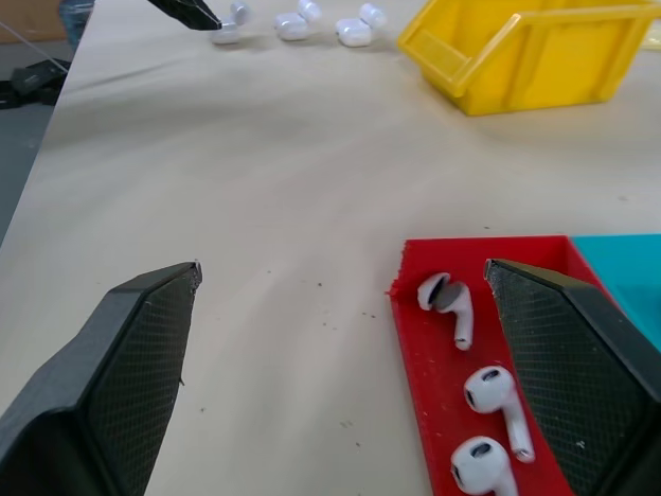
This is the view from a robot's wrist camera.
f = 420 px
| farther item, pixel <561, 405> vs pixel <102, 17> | pixel <102, 17> |
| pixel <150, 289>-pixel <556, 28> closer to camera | pixel <150, 289> |
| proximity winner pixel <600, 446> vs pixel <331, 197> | pixel <600, 446> |
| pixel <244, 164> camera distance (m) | 0.276 |
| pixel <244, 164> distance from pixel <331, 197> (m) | 0.068 |
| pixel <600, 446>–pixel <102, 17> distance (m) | 0.662 |
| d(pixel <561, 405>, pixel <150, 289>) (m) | 0.078 |
